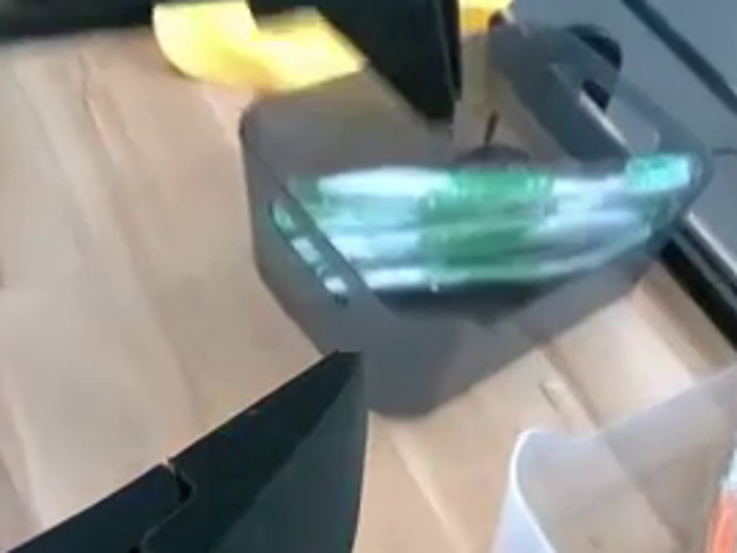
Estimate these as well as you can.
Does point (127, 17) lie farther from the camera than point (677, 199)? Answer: Yes.
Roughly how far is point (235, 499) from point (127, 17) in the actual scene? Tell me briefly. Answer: roughly 51.0 cm
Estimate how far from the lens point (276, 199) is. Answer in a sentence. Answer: The depth is 37.3 cm.
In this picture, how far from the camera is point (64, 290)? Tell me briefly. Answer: Looks like 41.4 cm.
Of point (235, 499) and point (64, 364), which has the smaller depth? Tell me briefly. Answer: Looks like point (235, 499).
